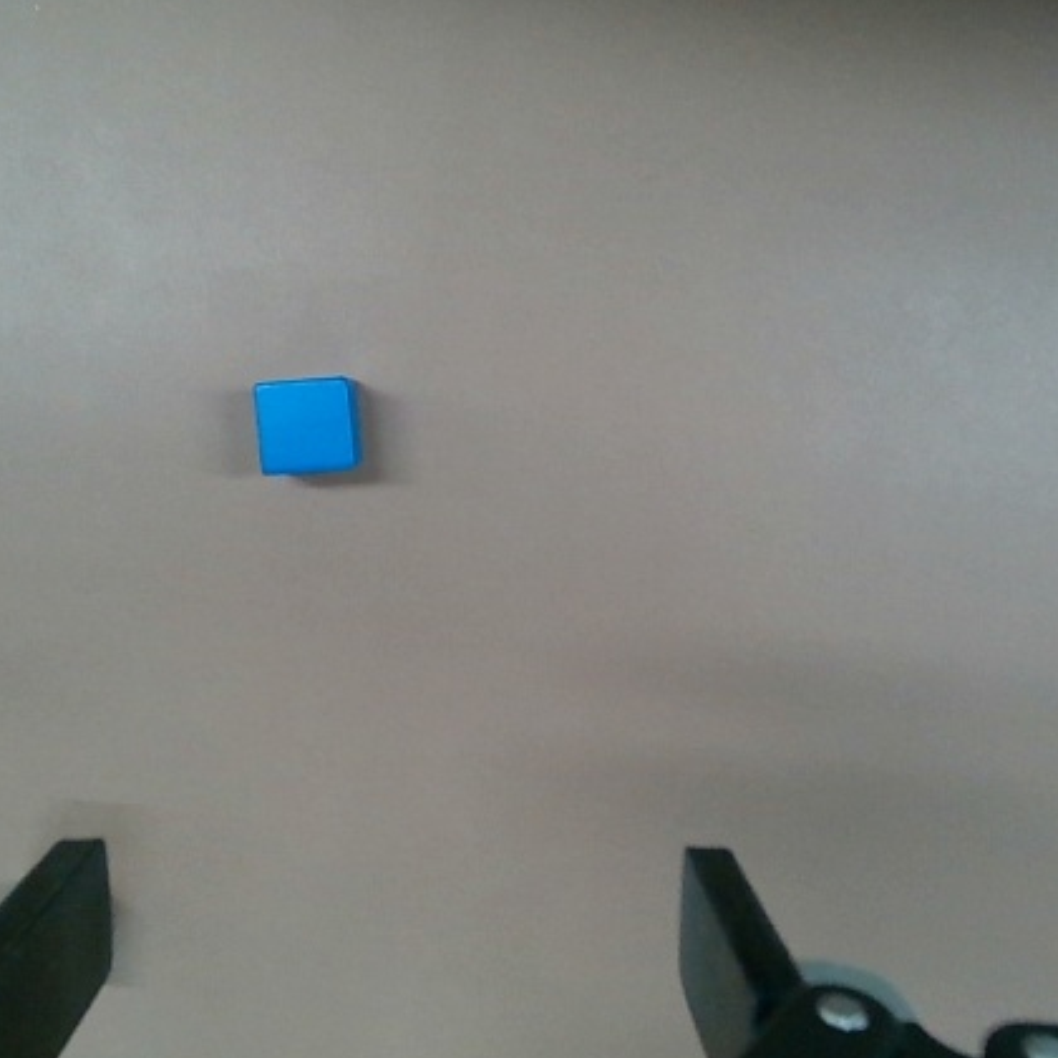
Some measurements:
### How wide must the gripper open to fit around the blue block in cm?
about 5.5 cm

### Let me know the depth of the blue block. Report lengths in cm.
about 51.8 cm

